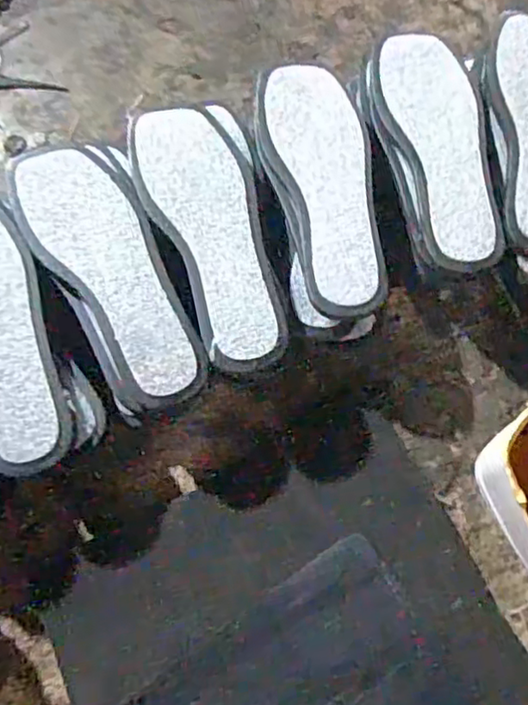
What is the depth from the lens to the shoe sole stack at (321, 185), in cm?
55.4
